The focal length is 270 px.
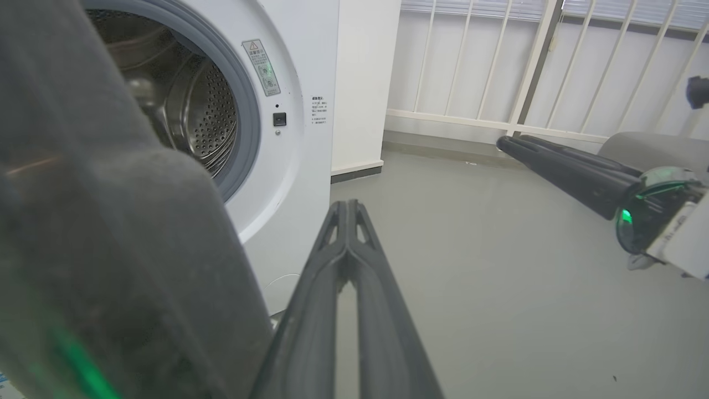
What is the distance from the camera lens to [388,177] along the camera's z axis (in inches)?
54.52

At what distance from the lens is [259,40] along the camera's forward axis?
1.262 ft

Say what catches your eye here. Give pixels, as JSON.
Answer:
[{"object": "blurred dark door", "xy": [110, 249]}, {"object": "white railing", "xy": [532, 67]}]

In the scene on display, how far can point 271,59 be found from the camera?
40.4cm

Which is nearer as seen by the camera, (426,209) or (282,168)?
(282,168)

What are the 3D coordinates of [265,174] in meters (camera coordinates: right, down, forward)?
(-0.157, -0.032, 0.486)

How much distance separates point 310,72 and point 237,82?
0.363ft

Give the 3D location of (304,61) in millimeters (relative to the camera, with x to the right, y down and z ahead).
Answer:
(-74, -201, 416)

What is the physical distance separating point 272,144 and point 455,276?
664mm

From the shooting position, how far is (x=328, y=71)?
0.439 meters

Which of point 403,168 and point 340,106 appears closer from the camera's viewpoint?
point 340,106

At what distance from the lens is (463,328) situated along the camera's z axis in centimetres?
67.0

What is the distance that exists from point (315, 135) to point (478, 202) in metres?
0.987

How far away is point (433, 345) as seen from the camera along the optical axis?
2.046 feet

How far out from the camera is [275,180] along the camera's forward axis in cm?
50.1

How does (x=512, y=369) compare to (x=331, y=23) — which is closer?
(x=331, y=23)

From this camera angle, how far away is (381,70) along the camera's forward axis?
1200mm

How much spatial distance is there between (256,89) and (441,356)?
0.658 meters
